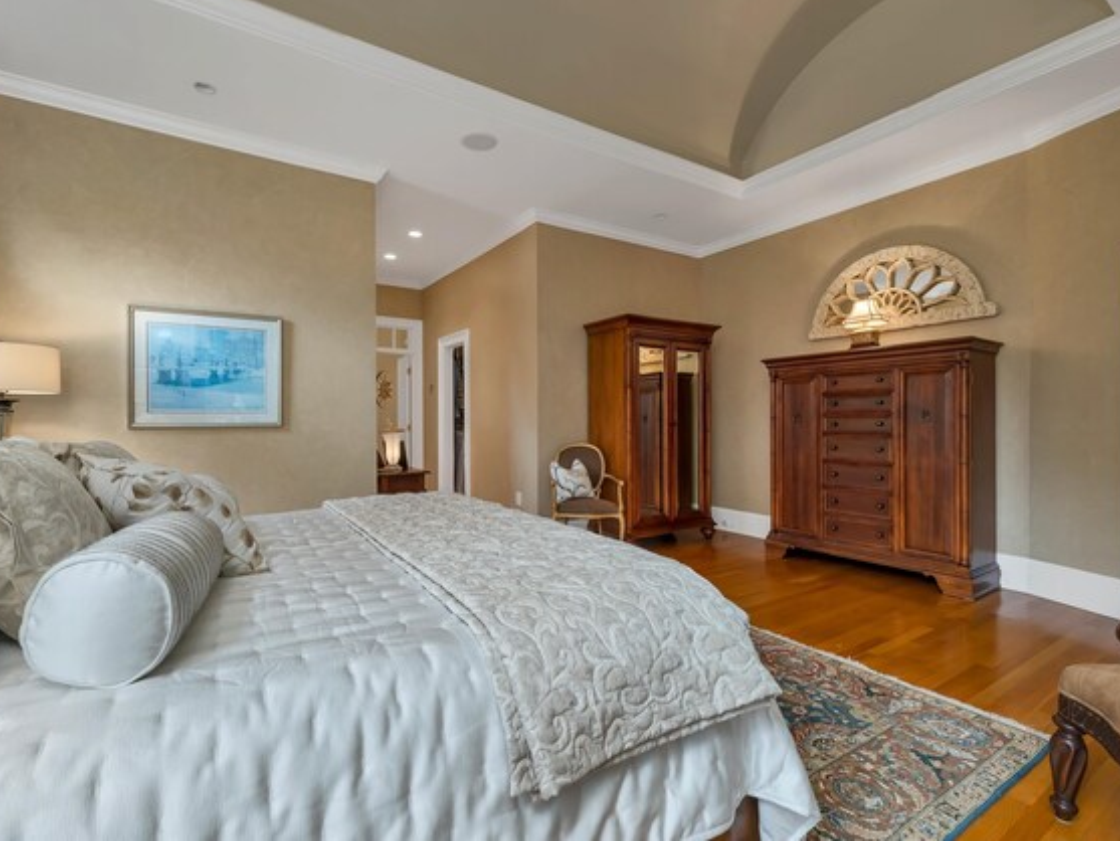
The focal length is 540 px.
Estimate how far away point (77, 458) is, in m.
1.486
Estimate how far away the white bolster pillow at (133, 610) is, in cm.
85.0
